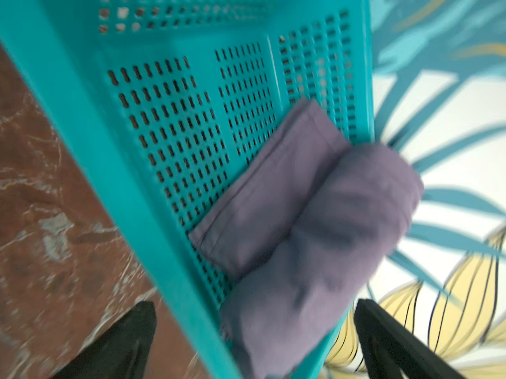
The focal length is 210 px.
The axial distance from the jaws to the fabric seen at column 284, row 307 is 53 millimeters.
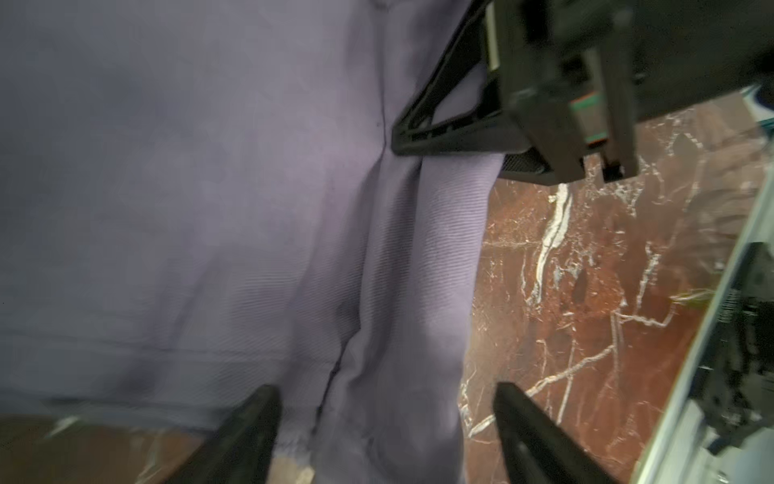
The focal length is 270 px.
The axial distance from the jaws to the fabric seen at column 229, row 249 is 48 millimeters.
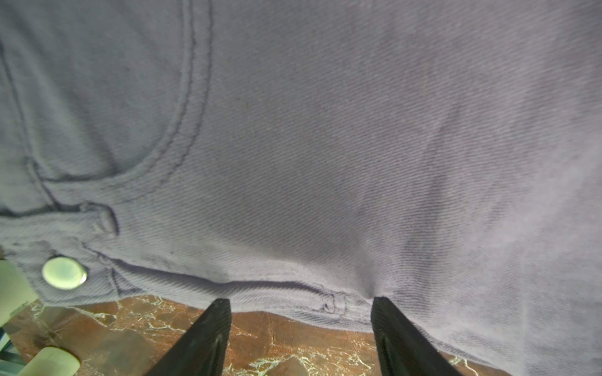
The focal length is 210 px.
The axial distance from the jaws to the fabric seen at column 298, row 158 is 31 millimeters.
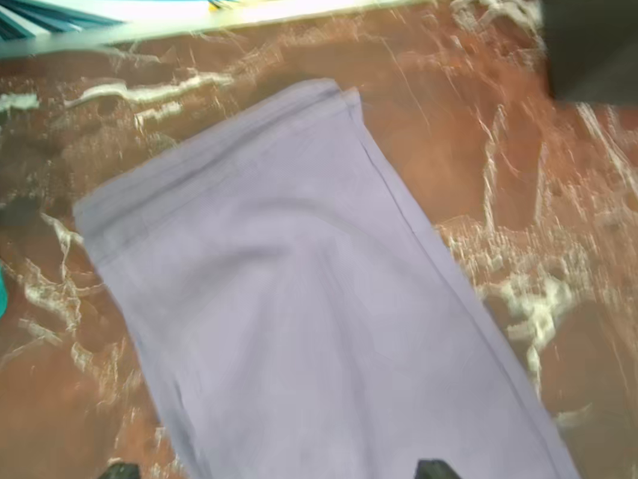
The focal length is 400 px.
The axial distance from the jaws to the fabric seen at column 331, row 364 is 159 millimeters.
